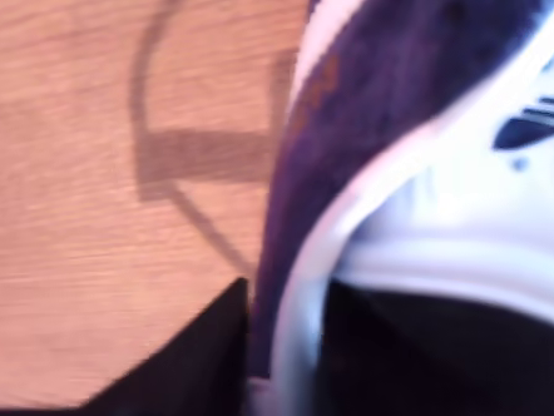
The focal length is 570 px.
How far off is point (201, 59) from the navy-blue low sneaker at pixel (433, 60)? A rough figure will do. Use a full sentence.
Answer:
The actual distance between the navy-blue low sneaker at pixel (433, 60) and point (201, 59) is close to 9 centimetres.
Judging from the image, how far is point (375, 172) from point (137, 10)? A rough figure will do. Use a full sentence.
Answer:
Point (375, 172) and point (137, 10) are 10 centimetres apart.
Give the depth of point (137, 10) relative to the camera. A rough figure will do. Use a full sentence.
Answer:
The image puts point (137, 10) at a depth of 14 centimetres.
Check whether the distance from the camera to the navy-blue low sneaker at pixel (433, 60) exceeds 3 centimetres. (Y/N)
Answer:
Y.
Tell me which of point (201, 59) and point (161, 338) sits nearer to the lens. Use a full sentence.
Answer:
Of the two, point (201, 59) and point (161, 338), the one nearest the camera is point (201, 59).
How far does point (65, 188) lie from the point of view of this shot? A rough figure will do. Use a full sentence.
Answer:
Point (65, 188) has a depth from the camera of 16 centimetres.
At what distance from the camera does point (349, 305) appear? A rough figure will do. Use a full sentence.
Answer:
Judging by eye, point (349, 305) is 8 centimetres from the camera.
